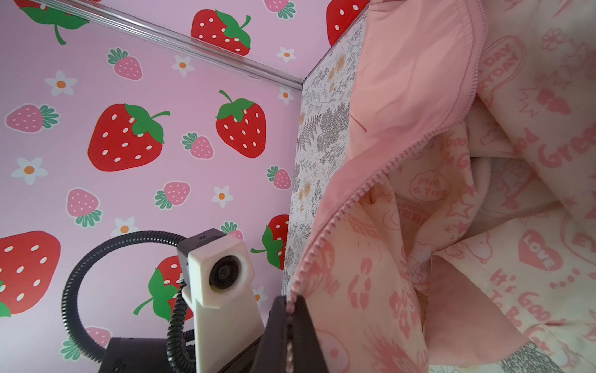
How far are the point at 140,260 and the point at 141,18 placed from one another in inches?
24.79

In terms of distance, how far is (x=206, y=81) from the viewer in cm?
71.4

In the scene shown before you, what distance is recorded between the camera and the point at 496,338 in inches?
8.31

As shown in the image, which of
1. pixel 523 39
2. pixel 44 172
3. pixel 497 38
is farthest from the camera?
pixel 44 172

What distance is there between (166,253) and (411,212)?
24.87 inches

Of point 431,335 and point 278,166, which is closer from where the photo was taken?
point 431,335

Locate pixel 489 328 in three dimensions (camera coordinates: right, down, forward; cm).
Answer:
(16.9, 11.7, 21.5)

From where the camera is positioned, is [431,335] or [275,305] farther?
[431,335]

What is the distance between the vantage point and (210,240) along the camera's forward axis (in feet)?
0.49

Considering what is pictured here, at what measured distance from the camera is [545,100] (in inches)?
6.93

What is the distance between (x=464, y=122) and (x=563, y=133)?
0.07 metres

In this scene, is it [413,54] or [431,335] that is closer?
[431,335]

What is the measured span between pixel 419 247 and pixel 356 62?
1.268 feet

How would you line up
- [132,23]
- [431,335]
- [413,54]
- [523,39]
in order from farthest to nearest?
1. [132,23]
2. [413,54]
3. [431,335]
4. [523,39]

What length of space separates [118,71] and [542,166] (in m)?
0.87

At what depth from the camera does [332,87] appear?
579 millimetres

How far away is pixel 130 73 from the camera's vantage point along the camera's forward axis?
2.075ft

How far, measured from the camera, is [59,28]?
57.5cm

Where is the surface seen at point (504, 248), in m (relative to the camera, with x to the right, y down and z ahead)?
(0.176, 0.049, 0.205)

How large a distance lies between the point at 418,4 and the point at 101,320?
2.845ft

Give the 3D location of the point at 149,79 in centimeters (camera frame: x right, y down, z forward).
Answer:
(-43.5, -29.3, 65.0)

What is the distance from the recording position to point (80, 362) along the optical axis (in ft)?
1.80

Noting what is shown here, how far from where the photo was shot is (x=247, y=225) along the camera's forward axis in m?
0.73
